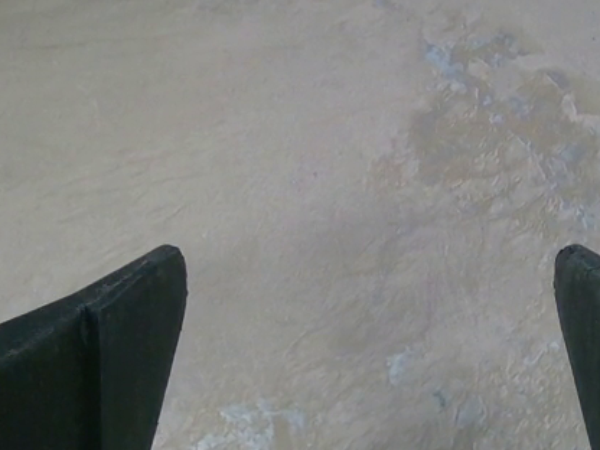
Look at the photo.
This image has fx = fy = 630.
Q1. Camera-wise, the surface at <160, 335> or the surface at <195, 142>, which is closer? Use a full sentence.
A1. Comparing the surface at <160, 335> with the surface at <195, 142>, the nearer to the camera is the surface at <160, 335>.

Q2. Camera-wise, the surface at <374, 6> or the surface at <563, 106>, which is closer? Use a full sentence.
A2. Comparing the surface at <374, 6> with the surface at <563, 106>, the nearer to the camera is the surface at <563, 106>.

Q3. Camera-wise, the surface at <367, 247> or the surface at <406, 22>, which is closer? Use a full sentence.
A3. Comparing the surface at <367, 247> with the surface at <406, 22>, the nearer to the camera is the surface at <367, 247>.

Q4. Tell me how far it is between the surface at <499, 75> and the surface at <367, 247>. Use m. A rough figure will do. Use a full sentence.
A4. distance from the surface at <499, 75> to the surface at <367, 247> is roughly 0.10 m

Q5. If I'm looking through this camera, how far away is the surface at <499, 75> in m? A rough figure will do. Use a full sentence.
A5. In this image, the depth of the surface at <499, 75> is roughly 0.27 m.

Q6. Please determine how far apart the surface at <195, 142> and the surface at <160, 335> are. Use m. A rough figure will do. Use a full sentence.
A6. A straight line from the surface at <195, 142> to the surface at <160, 335> would be 0.14 m long.

